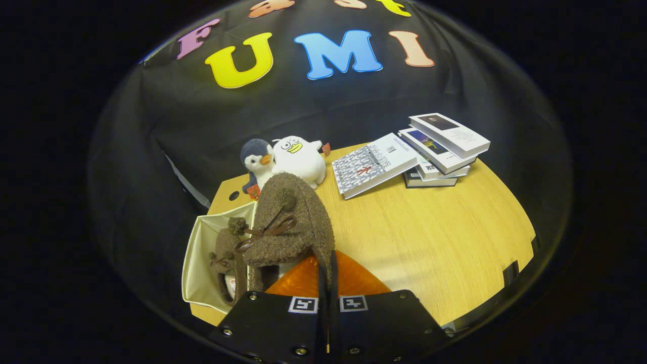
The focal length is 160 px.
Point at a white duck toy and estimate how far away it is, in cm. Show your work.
Pixel: (297, 157)
Opposite edges: (275, 161), (324, 163)
Span in the image = sqrt((324 - 275)**2 + (163 - 161)**2) = 49 px
True span ~ 14.6 cm
Distance from the camera = focal length * true span / span in the image = 160 * 14.6 / 49 = 47.7 cm
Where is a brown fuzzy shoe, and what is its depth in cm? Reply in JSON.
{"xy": [304, 233], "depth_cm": 13.7}
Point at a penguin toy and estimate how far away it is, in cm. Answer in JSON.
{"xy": [257, 153], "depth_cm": 39.4}
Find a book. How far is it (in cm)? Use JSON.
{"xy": [369, 166], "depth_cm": 45.6}
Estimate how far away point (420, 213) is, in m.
0.366
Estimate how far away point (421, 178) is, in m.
0.400
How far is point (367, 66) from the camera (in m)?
0.479
